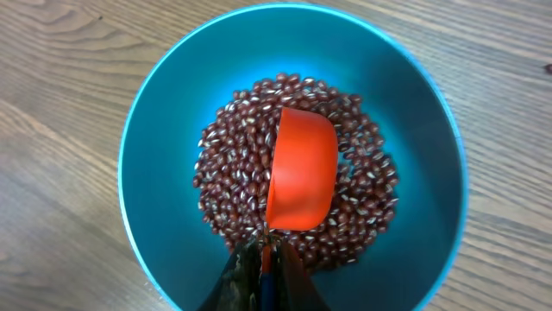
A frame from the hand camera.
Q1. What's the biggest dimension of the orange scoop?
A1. It's about 5.6 centimetres long.

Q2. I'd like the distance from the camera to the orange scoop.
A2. I'd estimate 12.2 centimetres.

